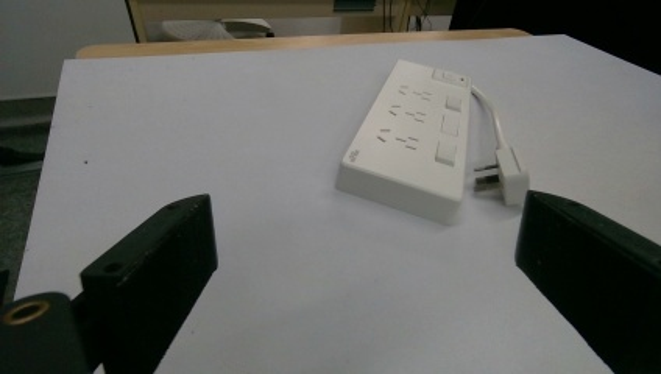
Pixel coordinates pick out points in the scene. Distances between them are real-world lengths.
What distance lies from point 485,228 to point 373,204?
8.1 cm

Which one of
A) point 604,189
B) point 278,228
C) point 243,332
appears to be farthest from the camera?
point 604,189

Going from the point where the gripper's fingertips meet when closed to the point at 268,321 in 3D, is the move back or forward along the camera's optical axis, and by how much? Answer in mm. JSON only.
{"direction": "forward", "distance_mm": 58}

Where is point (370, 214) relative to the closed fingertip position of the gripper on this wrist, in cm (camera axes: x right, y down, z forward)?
(1.8, 1.1, 12.2)

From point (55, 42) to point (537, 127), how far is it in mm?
1489

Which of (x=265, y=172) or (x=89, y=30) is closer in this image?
(x=265, y=172)

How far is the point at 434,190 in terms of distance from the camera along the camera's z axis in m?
0.23

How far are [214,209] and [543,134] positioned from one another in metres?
0.33

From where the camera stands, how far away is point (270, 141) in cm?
28.5

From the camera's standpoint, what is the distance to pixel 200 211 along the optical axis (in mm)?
87

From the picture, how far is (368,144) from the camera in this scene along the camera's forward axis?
25.5 centimetres

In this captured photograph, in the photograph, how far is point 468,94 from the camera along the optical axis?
340 mm

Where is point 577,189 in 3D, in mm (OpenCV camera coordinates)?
(210, 2, 286)

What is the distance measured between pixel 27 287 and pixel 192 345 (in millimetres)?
92

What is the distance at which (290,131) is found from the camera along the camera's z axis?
29.8 cm

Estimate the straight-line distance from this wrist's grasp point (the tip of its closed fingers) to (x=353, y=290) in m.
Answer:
0.09

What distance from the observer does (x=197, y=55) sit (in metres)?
0.39

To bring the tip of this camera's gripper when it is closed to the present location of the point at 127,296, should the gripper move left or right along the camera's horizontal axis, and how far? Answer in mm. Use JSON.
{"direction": "left", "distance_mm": 46}

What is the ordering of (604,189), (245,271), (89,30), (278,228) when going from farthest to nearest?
(89,30) > (604,189) > (278,228) > (245,271)

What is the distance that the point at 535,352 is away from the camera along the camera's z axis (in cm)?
17.4

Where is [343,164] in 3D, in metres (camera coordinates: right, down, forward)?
(0.009, -0.016, 0.236)

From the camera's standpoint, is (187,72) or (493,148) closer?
(493,148)

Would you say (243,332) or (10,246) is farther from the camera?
(10,246)

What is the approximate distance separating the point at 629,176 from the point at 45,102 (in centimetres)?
165.2

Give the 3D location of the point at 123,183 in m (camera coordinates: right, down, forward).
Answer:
(-0.141, -0.003, 0.230)

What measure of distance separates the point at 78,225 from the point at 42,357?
189mm

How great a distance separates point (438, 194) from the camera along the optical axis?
22.4cm
